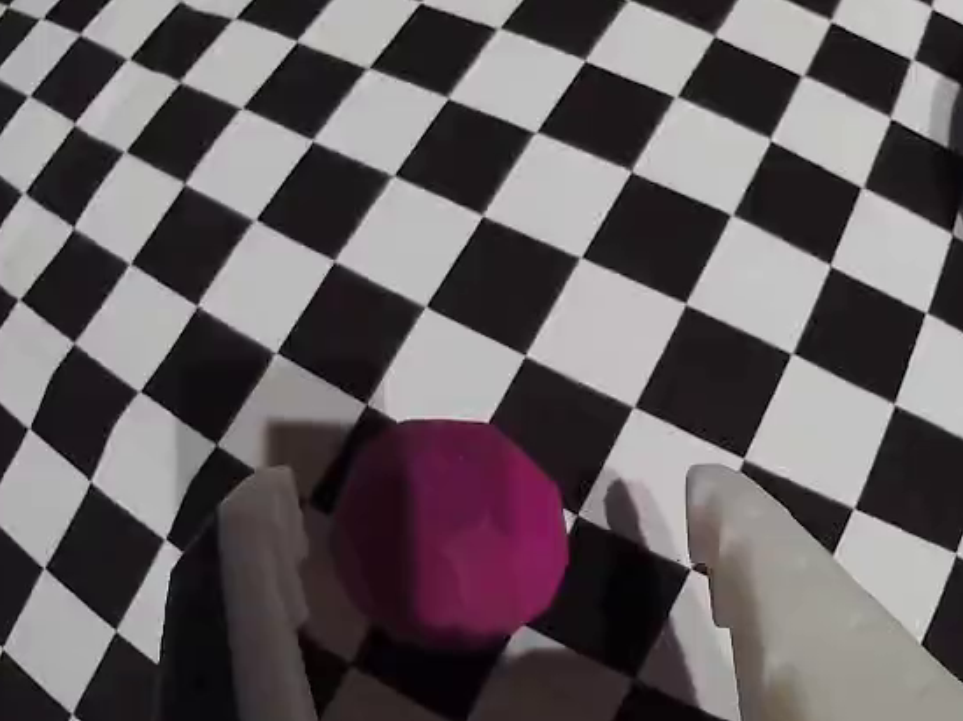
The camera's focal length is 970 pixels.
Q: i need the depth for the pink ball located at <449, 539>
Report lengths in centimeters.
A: 12.0 cm or so.
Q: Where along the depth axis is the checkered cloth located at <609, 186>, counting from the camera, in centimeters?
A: It's roughly 17.7 cm from the lens.
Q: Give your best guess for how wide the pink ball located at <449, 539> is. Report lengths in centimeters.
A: It's about 3.3 cm across.
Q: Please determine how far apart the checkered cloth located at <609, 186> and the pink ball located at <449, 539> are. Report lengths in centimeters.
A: About 8.1 cm.
